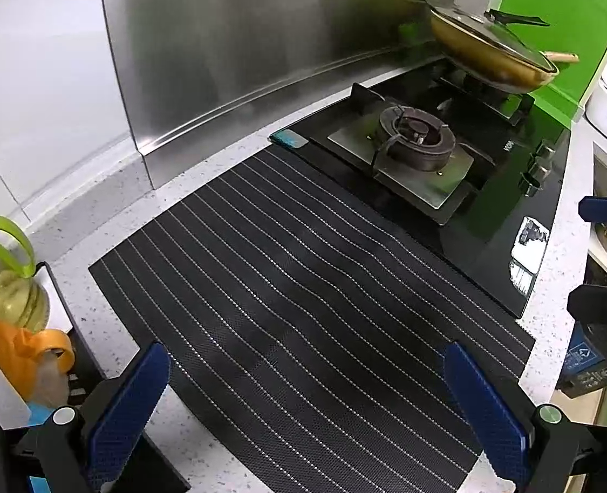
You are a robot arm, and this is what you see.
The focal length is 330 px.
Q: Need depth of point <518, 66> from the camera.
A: 459 millimeters
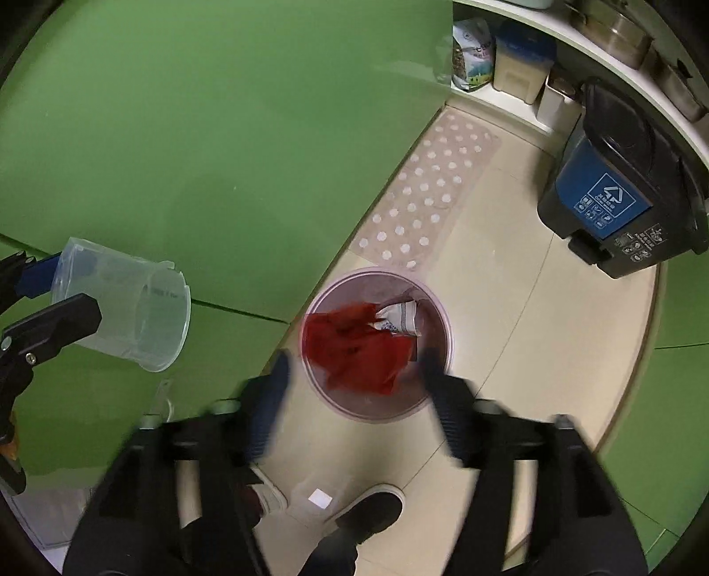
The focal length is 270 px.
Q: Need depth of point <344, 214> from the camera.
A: 557 millimeters
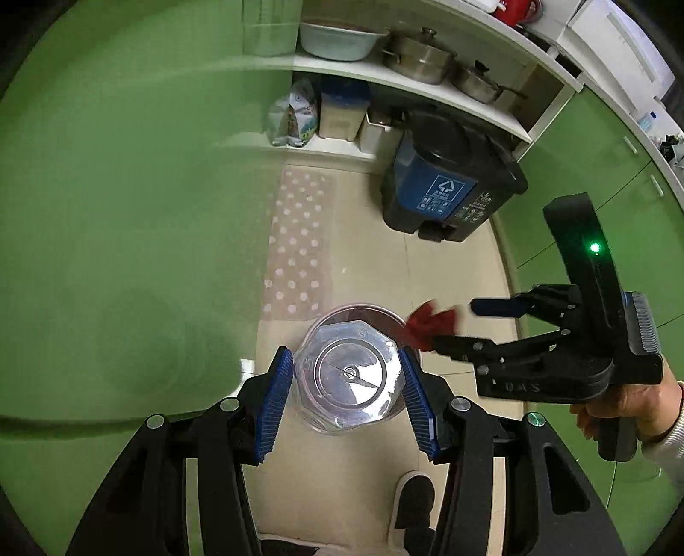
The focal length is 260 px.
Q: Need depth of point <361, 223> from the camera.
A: 897 millimeters
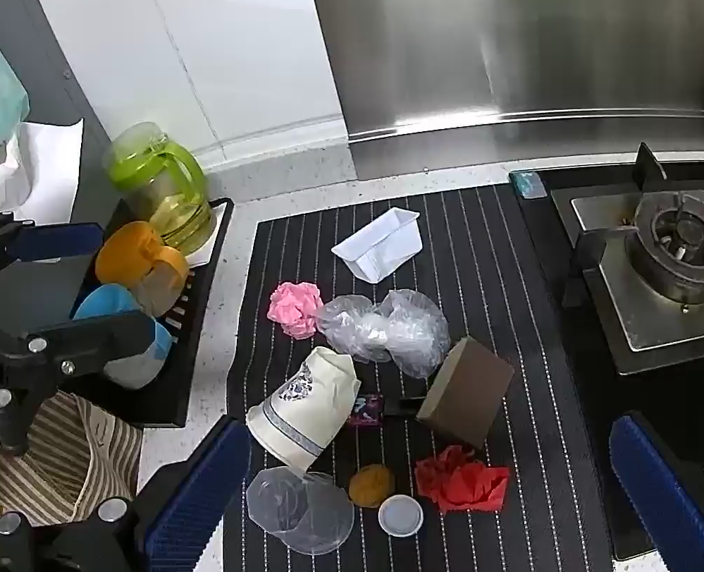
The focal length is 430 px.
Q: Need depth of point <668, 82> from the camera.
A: 373 millimeters
